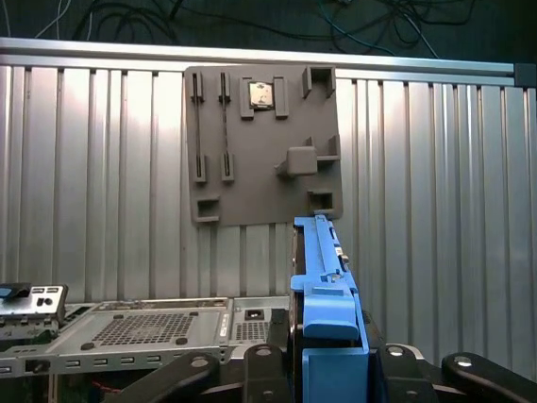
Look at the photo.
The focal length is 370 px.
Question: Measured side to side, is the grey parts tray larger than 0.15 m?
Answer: Yes.

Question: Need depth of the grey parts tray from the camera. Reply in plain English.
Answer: I'd estimate 0.513 m.

